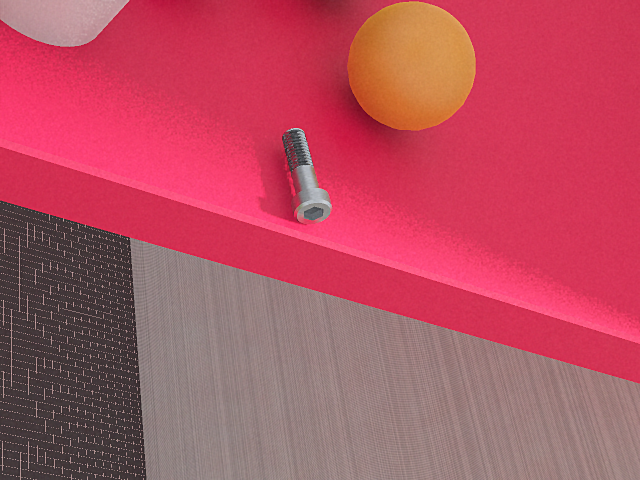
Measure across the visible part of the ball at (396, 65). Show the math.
Actual size ≈ 5.6 cm
Endpoints: (347, 65), (475, 65)
Size in the image = 475 - 347 = 128 px
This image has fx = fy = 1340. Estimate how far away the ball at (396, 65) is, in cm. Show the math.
Depth = focal length * actual size / size in the image = 1340 * 5.6 / 128 = 58.6 cm
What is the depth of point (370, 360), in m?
1.073
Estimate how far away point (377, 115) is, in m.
0.586
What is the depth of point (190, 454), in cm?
128.6
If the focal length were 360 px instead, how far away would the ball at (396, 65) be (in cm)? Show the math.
Depth = focal length * actual size / size in the image = 360 * 5.6 / 128 = 15.7 cm
